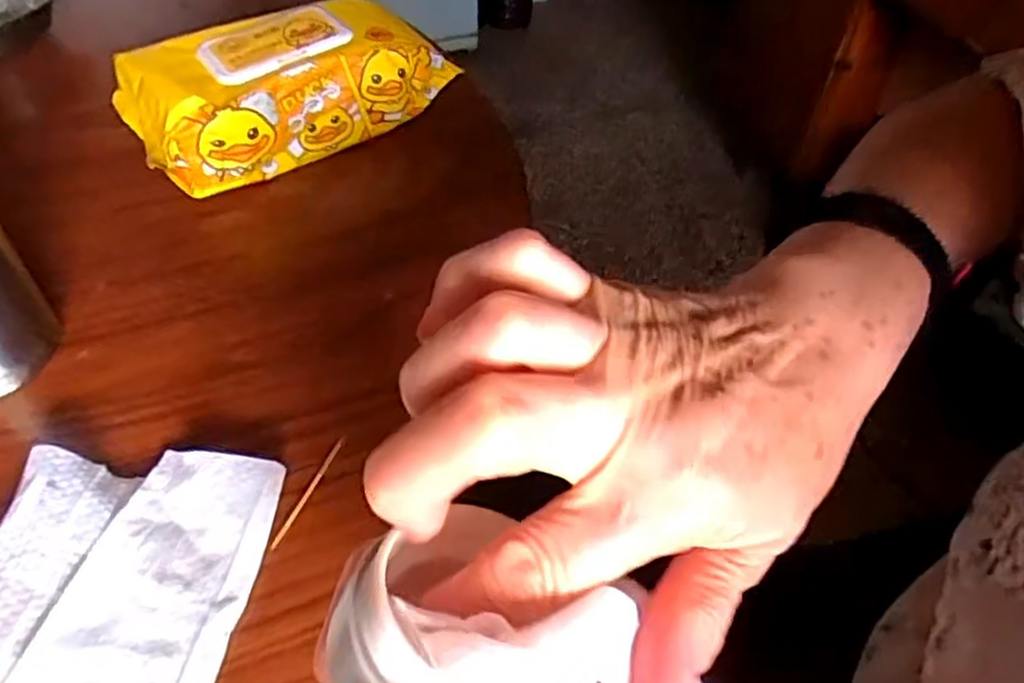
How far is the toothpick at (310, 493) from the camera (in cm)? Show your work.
Edge pixels: (344, 437), (269, 551)
Real size ≈ 6.4 cm
Size in the image = √((344 - 269)² + (551 - 437)²) = 136 px
Focal length ≈ 710 px
Distance = focal length · real size / size in the image = 710 · 6.4 / 136 = 33.4 cm
